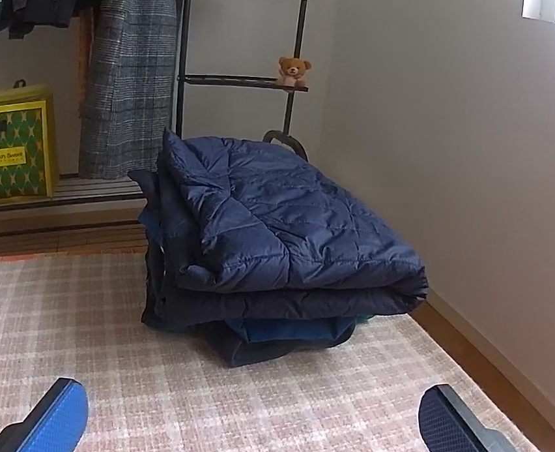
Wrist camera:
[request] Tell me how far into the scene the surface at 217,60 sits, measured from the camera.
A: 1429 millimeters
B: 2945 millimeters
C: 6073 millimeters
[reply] A
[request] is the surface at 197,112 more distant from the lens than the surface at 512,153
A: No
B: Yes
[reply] B
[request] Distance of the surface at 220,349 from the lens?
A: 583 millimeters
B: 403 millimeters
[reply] B
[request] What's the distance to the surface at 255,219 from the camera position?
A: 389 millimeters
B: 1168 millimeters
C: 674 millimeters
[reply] A
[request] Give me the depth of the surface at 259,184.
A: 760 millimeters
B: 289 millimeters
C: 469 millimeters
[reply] C
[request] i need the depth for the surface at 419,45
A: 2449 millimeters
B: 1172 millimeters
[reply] B
